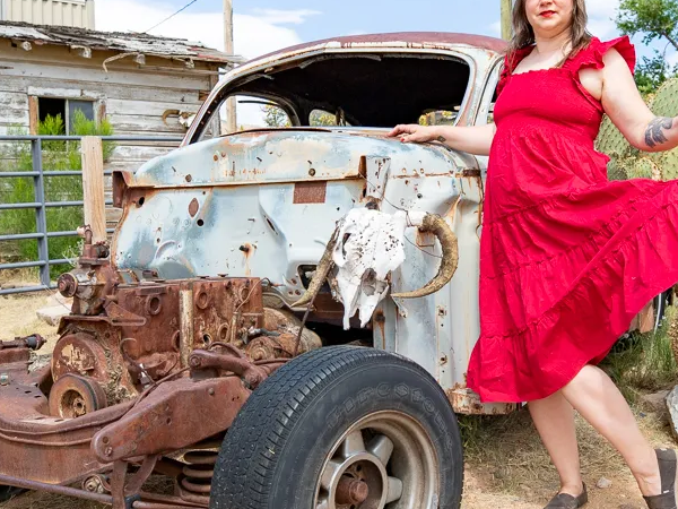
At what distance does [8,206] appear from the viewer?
31.7 feet

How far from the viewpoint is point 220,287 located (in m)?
3.02

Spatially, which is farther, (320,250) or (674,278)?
(320,250)

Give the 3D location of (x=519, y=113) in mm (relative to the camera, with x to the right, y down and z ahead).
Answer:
(632, -491, 2924)

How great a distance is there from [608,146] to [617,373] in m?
1.31

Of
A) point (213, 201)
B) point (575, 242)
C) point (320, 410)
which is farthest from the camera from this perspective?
point (213, 201)

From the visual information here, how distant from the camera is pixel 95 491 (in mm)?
2564

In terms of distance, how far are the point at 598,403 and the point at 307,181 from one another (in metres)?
1.33

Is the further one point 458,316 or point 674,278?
point 458,316

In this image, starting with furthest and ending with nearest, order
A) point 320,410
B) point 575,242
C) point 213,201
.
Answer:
point 213,201, point 575,242, point 320,410

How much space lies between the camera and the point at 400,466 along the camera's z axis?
271cm

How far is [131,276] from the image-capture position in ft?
11.6

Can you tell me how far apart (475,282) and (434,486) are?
877 mm

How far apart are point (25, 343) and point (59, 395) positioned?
635 millimetres

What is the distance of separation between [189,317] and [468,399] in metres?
1.05

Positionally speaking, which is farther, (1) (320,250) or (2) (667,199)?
(1) (320,250)

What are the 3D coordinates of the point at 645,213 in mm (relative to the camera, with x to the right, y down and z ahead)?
(986, -132, 2650)

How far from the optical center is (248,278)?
10.3ft

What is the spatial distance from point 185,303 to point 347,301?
1.77 ft

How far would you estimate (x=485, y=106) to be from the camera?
142 inches

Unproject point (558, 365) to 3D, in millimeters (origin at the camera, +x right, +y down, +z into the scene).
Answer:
(724, 365, 2739)

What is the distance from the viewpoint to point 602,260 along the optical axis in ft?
8.79

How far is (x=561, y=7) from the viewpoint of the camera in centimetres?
287
